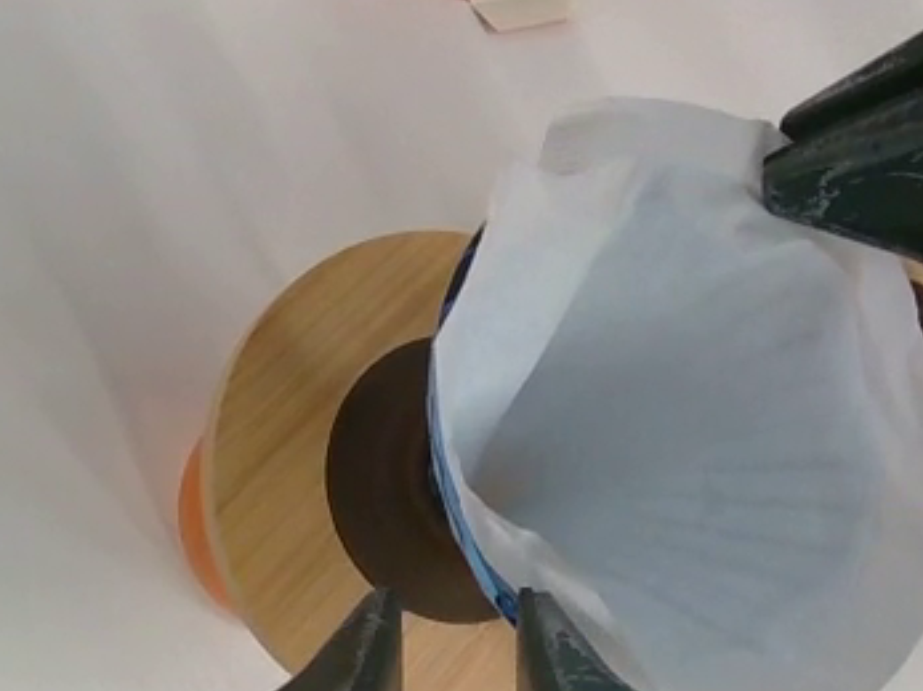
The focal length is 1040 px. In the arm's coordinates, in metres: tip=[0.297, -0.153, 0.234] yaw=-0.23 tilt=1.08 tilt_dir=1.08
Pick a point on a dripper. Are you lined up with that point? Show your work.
Dripper: pixel (275, 482)
Going straight down, the gripper lands at: (177, 624)
Gap right in the image ≈ -0.004 m
Gap up in the image ≈ 0.030 m
Image right, in the arm's axes = (cos(yaw), sin(yaw)) = (cos(-0.23), sin(-0.23)) = (0.974, -0.228)
Image up, in the arm's axes = (-sin(yaw), cos(yaw)) = (0.228, 0.974)
Move = gap right * image right + gap up * image up = -0.004 * (0.974, -0.228) + 0.030 * (0.228, 0.974) = (0.003, 0.030) m
Target = tip + move = (0.297, -0.153) + (0.003, 0.030) = (0.300, -0.123) m
Distance to move = sqrt(0.003^2 + 0.030^2) = 0.030 m
Lined up (within 0.02 m)? 0.030 >= 0.02, so no
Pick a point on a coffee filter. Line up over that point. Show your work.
Coffee filter: pixel (700, 429)
Going straight down, the gripper lands at: (177, 624)
Gap right in the image ≈ 0.066 m
Gap up in the image ≈ 0.037 m
Image right, in the arm's axes = (cos(yaw), sin(yaw)) = (cos(-0.23), sin(-0.23)) = (0.974, -0.228)
Image up, in the arm's axes = (-sin(yaw), cos(yaw)) = (0.228, 0.974)
Move = gap right * image right + gap up * image up = 0.066 * (0.974, -0.228) + 0.037 * (0.228, 0.974) = (0.073, 0.021) m
Target = tip + move = (0.297, -0.153) + (0.073, 0.021) = (0.370, -0.132) m
Distance to move = sqrt(0.073^2 + 0.021^2) = 0.076 m
Lined up already (within 0.02 m)? 0.076 >= 0.02, so no
